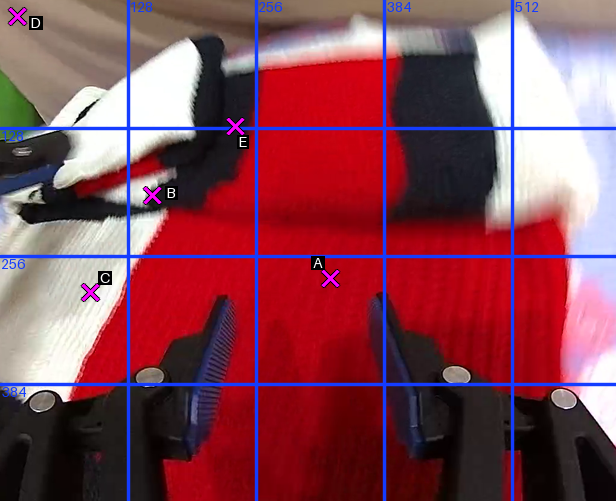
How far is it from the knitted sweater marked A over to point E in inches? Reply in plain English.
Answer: Around 4.9 in, point to point.
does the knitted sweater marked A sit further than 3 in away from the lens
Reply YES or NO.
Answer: YES
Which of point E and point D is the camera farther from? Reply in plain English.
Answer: That would be point D.
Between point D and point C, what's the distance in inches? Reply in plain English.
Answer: Straight line: 18.9 in.
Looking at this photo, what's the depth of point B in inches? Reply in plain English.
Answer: The camera is 9.3 in from point B.
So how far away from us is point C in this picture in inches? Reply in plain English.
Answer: Estimated at 8.4 in.
